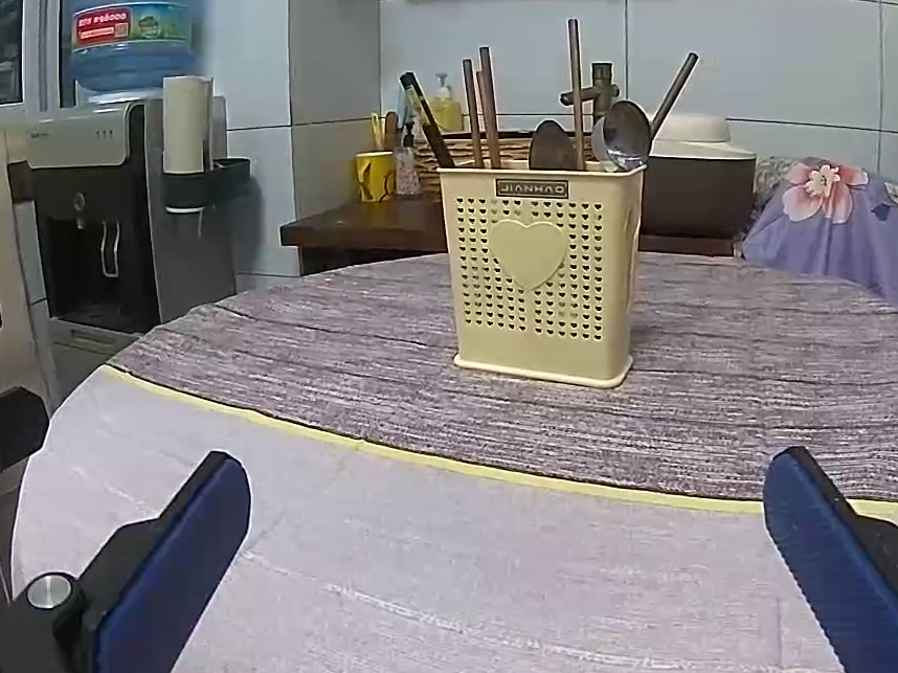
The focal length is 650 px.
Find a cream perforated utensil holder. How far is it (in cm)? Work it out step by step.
Position in the image: (542, 250)
Edge pixels: (451, 277), (633, 277)
Span in pixels = 633 - 451 = 182 px
Physical span ≈ 13.5 cm
Depth = focal length · physical span / span in pixels = 650 · 13.5 / 182 = 48.2 cm
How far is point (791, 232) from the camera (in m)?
0.909
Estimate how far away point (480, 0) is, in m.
1.405
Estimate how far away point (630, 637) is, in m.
0.223
